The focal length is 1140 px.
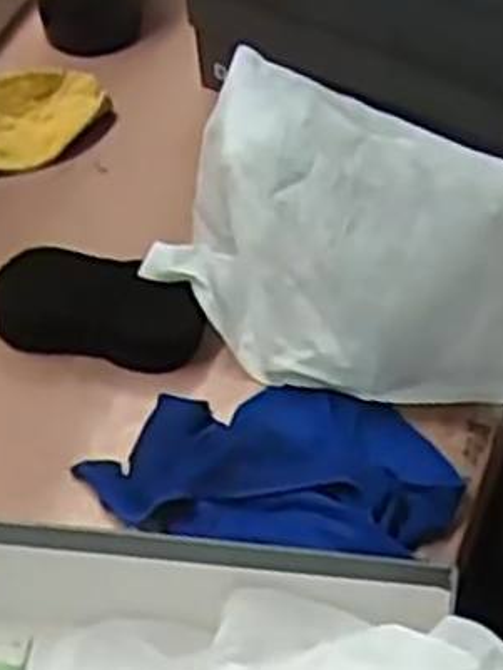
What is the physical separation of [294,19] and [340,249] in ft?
0.69

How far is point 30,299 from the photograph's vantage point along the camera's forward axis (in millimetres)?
688

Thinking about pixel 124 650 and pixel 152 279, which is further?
pixel 152 279

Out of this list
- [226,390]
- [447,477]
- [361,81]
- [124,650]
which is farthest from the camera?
[361,81]

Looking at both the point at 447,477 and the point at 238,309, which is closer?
the point at 447,477

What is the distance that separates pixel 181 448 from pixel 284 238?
0.14 meters

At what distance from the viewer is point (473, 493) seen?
0.61 meters

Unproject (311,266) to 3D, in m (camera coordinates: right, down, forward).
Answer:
(0.034, -0.039, 0.644)

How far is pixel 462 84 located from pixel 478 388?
0.21 m

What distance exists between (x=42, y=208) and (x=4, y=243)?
0.04m

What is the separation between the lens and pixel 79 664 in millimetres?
550

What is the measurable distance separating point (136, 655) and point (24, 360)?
21.3cm

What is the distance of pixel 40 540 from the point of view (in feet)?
1.71

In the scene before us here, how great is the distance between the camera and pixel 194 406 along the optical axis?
25.44 inches

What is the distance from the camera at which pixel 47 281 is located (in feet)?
2.27

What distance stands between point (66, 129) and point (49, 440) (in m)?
0.26

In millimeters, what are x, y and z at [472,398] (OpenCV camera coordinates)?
(121, 35, 615)

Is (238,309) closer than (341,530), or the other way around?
(341,530)

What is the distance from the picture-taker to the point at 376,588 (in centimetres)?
50.5

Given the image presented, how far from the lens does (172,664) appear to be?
54.8 centimetres

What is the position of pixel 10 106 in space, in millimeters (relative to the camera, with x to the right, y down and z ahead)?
(-169, -163, 822)

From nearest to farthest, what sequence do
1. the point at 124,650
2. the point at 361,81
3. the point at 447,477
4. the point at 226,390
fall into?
the point at 124,650 < the point at 447,477 < the point at 226,390 < the point at 361,81

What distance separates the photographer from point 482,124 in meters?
0.72
